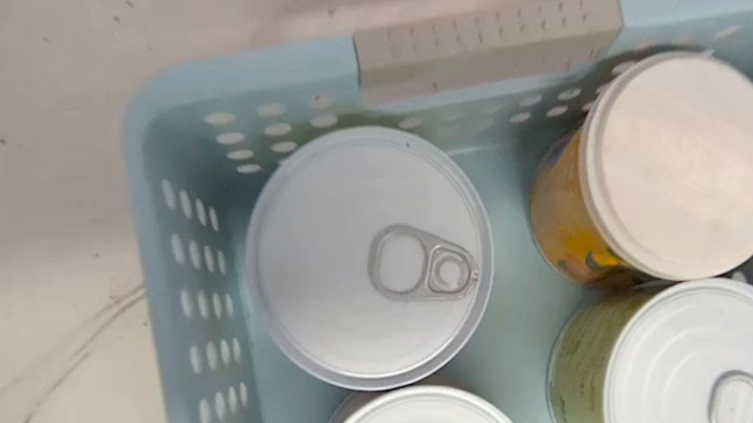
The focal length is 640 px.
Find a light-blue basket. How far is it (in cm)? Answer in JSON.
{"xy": [219, 404], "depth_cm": 19.8}
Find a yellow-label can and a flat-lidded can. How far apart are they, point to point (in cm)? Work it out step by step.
Yellow-label can: at (369, 256), depth: about 19.7 cm
Flat-lidded can: at (691, 163), depth: about 19.6 cm
Gap across the image: about 10.2 cm
Depth gap = 19.7 - 19.6 = 0.1 cm
Total distance = sqrt(gap across the image^2 + depth gap^2) = sqrt(10.2^2 + 0.1^2) = 10.2 cm
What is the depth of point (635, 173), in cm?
19.3
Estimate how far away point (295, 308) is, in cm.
19.3
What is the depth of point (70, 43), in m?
0.249
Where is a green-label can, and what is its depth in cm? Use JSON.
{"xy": [715, 399], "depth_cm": 20.9}
